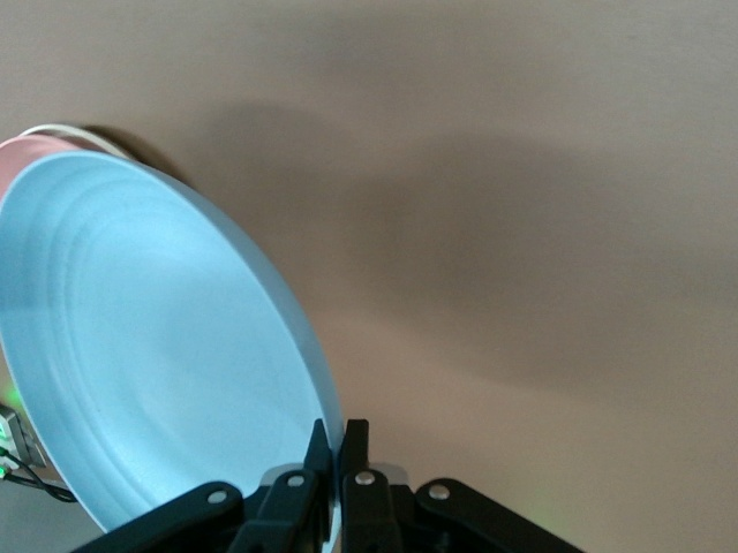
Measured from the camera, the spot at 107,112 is 15.6 inches away.
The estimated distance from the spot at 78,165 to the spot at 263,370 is 3.8 inches.
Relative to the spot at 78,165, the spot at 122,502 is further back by 2.5 inches.
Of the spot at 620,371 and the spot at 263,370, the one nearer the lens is the spot at 263,370.
